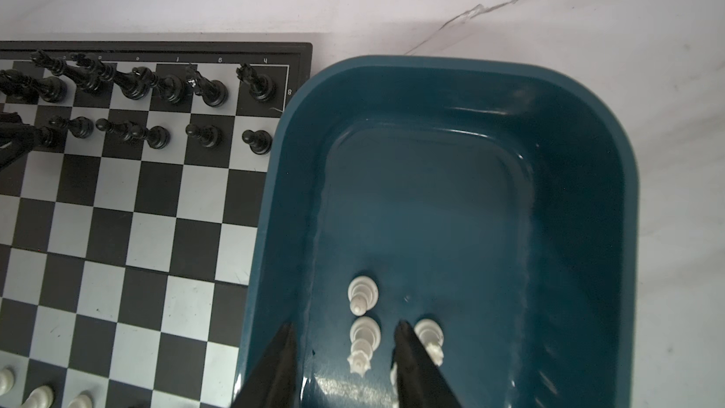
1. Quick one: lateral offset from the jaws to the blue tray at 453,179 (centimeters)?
right by 7.6
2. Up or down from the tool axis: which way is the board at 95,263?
down
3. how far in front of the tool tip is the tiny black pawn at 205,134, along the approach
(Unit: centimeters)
12.7
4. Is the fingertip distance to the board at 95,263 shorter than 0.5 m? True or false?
true
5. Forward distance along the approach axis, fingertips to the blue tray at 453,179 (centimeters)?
10.8
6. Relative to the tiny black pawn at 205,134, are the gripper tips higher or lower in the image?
lower
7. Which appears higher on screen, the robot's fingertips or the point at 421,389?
the robot's fingertips
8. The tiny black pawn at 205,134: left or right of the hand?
left
